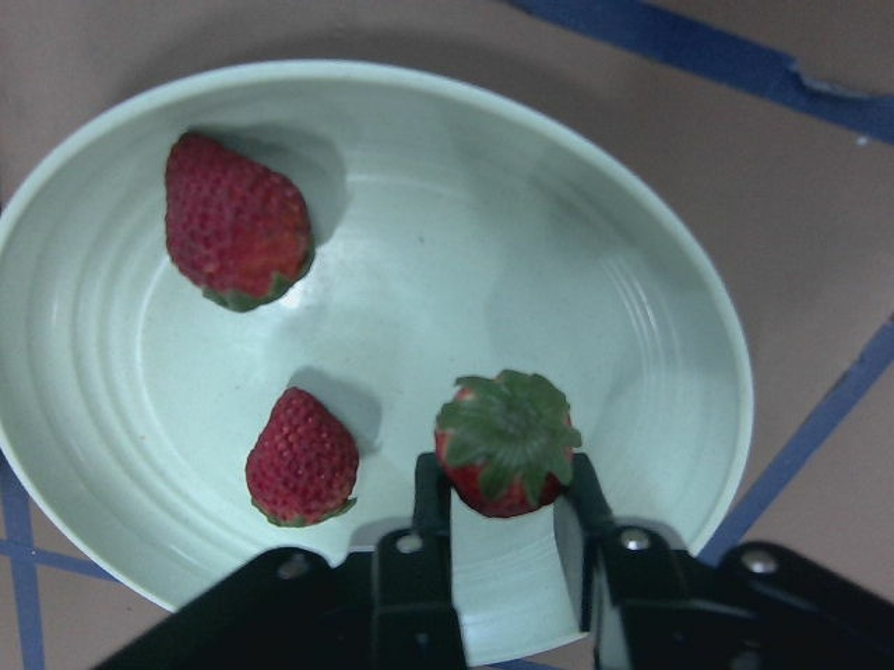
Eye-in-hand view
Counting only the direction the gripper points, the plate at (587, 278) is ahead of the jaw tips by 0.9 centimetres.
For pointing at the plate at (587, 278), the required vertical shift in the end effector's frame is up.
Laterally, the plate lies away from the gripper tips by 1.9 centimetres right.
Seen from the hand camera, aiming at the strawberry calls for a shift up.
